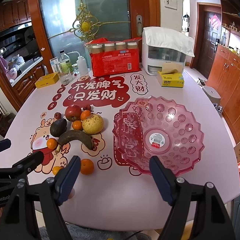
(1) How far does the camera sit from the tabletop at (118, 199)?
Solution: It's 23.8cm away.
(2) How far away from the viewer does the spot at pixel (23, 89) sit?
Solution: 111.8cm or so.
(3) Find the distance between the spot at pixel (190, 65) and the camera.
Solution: The depth is 252.6cm.
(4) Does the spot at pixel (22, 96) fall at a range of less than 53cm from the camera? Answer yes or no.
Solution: No.
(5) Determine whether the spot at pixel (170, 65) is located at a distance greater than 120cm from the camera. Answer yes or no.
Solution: No.
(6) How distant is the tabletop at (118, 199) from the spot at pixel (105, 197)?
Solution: 3.4cm or so.
